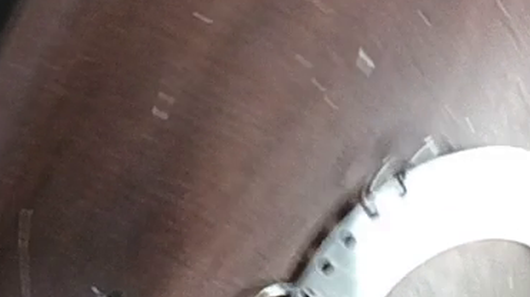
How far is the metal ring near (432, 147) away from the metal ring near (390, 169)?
1.6 centimeters
